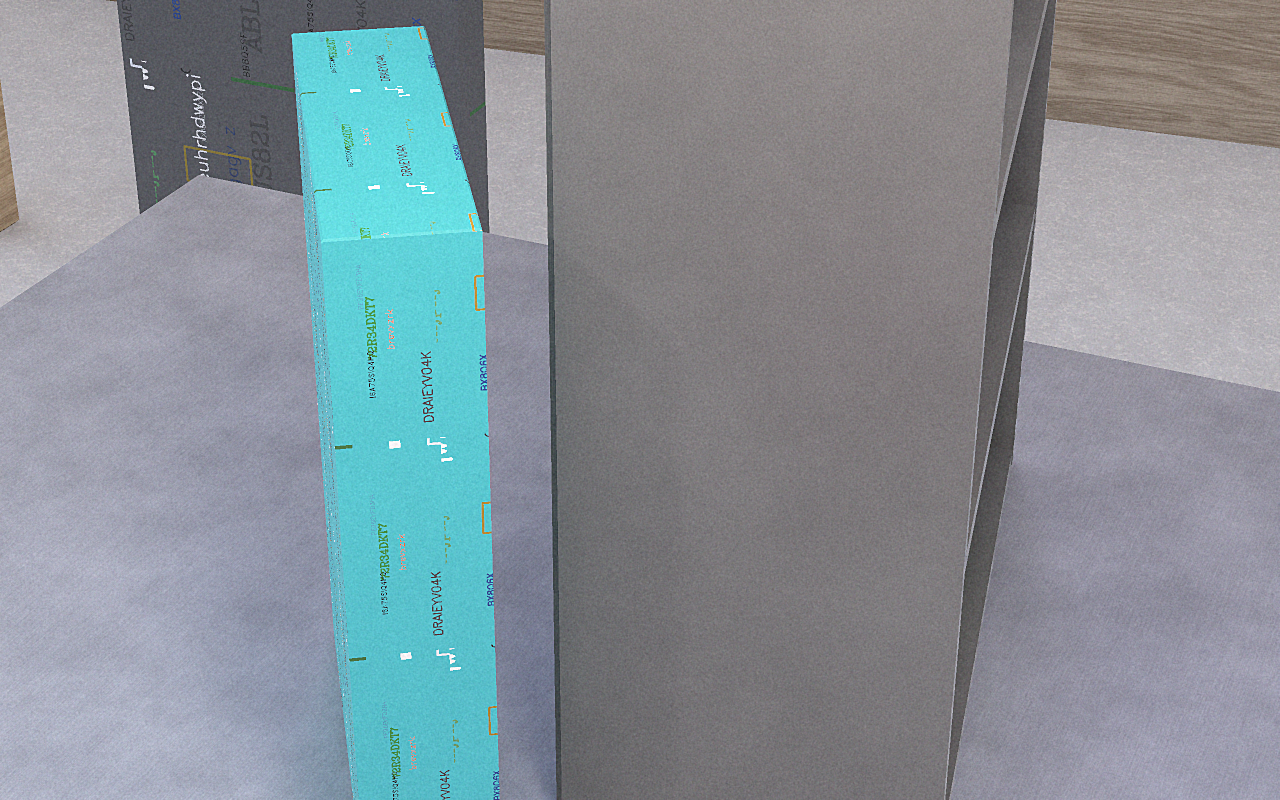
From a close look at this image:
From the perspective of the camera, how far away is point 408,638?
2.879 ft

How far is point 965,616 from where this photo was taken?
3.627 feet

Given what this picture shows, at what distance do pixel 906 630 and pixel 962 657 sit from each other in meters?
0.186

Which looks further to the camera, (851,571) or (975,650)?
(975,650)

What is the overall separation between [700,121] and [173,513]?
0.484 m

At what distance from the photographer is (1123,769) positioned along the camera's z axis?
3.353ft

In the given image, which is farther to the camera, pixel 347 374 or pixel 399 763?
pixel 399 763

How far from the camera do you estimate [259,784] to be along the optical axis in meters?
1.010

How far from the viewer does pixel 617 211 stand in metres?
0.841

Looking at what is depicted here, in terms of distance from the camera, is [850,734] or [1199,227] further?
[1199,227]

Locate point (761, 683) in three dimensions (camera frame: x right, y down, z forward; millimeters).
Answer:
(47, 110, 926)

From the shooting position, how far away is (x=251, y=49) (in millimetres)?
2702

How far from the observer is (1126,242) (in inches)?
137.38

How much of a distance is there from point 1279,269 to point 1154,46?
1.757 feet

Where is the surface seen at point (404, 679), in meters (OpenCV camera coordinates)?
(-0.088, 0.104, 0.886)

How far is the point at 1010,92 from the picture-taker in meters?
0.930

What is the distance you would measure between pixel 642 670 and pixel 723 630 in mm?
40
